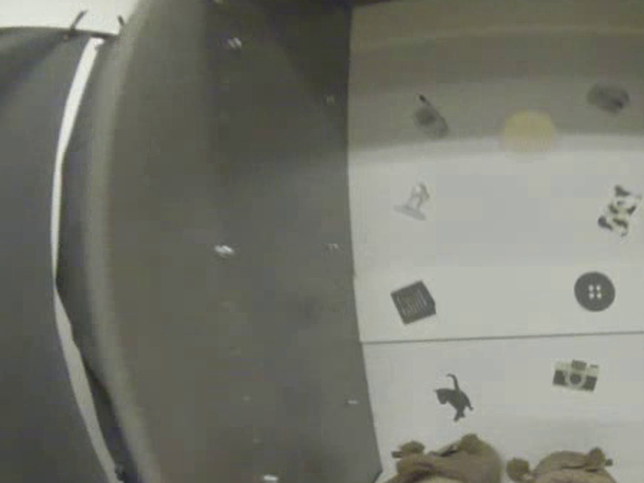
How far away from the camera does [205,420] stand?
23.8 cm

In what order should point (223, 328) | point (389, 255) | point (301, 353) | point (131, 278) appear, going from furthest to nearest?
point (389, 255) > point (301, 353) > point (223, 328) > point (131, 278)

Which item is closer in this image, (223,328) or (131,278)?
(131,278)

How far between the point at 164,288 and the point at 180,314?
1.9 centimetres

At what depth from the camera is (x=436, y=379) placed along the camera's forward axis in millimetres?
417

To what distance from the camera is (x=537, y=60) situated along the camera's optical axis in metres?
0.413

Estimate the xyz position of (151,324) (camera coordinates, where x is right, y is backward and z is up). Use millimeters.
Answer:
(-90, -223, -41)

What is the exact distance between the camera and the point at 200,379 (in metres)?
0.244

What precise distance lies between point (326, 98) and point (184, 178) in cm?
22.9

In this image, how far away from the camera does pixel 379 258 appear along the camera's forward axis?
17.82 inches

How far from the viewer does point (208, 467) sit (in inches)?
8.93

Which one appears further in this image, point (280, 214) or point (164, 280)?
point (280, 214)

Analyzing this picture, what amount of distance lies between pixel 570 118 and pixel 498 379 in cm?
30.4

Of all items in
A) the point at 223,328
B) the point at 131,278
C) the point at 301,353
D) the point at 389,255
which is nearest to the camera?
the point at 131,278

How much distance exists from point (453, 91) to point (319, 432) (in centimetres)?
39.0

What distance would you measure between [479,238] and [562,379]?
0.172m

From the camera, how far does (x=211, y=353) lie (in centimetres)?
25.9

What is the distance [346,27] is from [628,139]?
34.0 centimetres

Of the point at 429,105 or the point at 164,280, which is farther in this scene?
the point at 429,105

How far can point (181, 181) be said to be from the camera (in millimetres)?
258

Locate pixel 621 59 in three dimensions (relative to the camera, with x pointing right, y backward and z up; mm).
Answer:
(272, -375, 243)

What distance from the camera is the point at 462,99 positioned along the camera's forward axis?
0.439 meters

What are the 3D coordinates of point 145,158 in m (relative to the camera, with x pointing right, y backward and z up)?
(-0.099, -0.233, 0.056)
